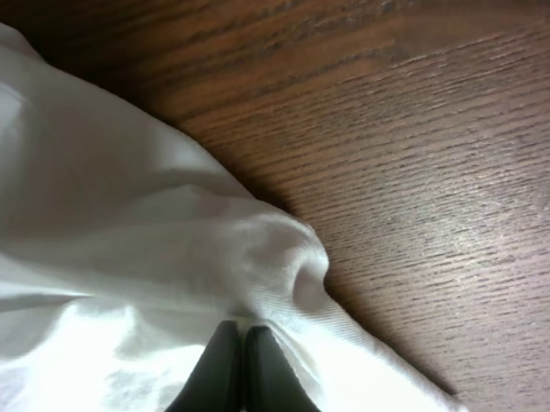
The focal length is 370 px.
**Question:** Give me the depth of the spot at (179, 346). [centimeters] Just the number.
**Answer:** 12.7

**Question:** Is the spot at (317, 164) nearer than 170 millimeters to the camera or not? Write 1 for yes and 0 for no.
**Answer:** 1

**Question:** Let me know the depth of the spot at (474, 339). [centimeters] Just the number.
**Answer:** 14.5

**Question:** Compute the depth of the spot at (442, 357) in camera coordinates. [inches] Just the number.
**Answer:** 5.8

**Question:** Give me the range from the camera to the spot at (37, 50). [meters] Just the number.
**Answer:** 0.099

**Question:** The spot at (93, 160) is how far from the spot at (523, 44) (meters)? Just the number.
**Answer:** 0.124

